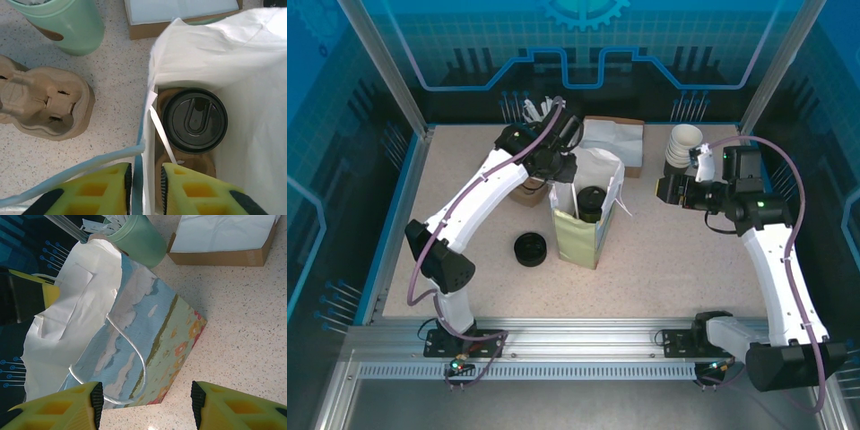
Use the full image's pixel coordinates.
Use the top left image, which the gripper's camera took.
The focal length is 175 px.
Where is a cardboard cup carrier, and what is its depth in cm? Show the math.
Position in the image: (40, 103)
Endpoints: (33, 135), (50, 66)
Size in the image = sqrt((50 - 33)^2 + (135 - 66)^2) = 71 px
Actual size ≈ 10.4 cm
Distance from the camera = focal length * actual size / size in the image = 175 * 10.4 / 71 = 25.6 cm
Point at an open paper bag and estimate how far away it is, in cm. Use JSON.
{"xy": [251, 80], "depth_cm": 19.2}
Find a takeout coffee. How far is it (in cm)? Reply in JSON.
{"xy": [194, 120], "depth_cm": 22.0}
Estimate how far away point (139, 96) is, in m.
0.351
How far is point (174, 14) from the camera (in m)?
0.317
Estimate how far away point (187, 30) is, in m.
0.103
